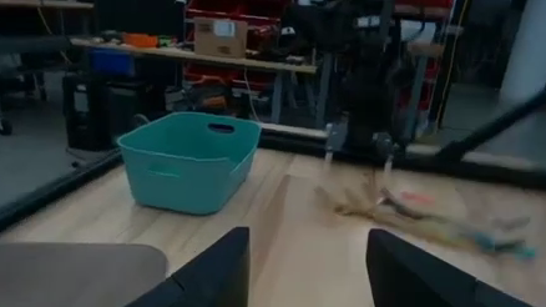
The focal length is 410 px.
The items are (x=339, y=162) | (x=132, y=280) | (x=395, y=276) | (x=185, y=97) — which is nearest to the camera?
(x=395, y=276)

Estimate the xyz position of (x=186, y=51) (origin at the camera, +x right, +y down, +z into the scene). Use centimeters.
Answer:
(-65.9, -76.8, 313.7)

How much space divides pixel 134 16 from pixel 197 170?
4337 millimetres

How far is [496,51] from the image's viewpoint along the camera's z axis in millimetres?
4179

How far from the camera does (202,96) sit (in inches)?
121.16

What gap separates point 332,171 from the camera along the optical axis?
0.686 metres

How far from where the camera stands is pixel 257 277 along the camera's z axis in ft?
1.269

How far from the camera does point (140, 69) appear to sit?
10.909 feet

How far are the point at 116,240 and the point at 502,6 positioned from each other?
15.245ft

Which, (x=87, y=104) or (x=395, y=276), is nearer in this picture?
(x=395, y=276)

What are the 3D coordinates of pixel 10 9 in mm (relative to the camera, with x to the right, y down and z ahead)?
(-2303, -1259, 3633)

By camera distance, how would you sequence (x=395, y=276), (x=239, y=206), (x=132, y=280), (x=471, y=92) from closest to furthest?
(x=395, y=276)
(x=132, y=280)
(x=239, y=206)
(x=471, y=92)

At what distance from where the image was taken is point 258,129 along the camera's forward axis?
63.3cm

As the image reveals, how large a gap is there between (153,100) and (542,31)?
3.805m

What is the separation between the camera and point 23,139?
3263 mm

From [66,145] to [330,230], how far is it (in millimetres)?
3248

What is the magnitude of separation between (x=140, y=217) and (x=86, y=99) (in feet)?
9.788

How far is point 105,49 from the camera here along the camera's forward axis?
3208mm

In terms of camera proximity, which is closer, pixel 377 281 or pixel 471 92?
pixel 377 281

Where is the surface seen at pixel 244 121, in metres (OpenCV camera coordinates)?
(-0.044, -0.049, 0.644)

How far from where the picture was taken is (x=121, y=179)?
0.579m

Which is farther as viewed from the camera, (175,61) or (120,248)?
(175,61)

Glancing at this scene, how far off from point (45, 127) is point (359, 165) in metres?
3.585
